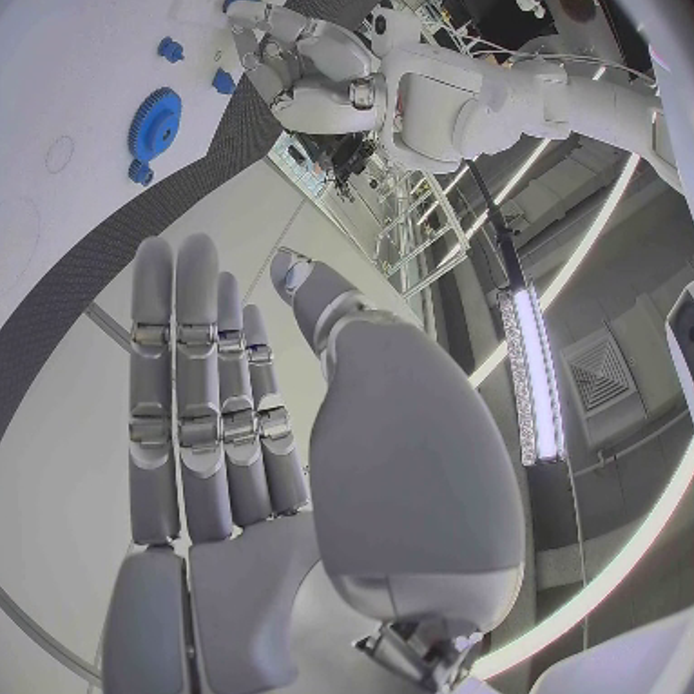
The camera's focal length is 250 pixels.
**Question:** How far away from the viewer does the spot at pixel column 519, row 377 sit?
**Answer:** 22.7 inches.

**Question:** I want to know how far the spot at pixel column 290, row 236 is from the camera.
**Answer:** 47.4 inches.

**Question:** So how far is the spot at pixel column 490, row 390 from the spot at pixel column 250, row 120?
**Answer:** 102.9 inches.

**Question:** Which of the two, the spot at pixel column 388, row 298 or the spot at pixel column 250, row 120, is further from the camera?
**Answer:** The spot at pixel column 388, row 298.

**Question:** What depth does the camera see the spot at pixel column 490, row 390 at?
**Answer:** 89.9 inches.

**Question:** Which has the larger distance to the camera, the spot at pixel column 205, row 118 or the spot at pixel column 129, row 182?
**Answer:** The spot at pixel column 205, row 118.

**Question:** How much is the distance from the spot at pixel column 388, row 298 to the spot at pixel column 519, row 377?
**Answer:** 31.1 inches.

